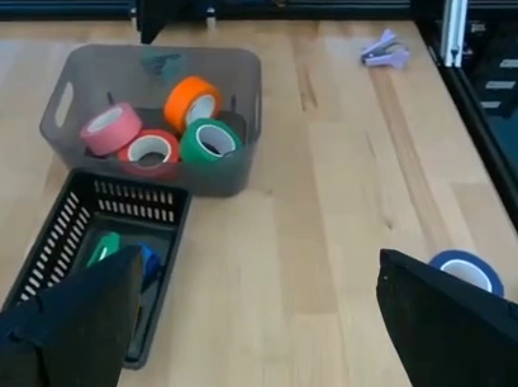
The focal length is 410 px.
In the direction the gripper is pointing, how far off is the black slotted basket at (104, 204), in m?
0.264m
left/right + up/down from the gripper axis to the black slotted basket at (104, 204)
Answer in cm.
left by 11.9cm, then down by 8.7cm
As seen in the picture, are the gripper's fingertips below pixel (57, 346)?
no
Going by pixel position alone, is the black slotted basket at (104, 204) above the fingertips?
yes
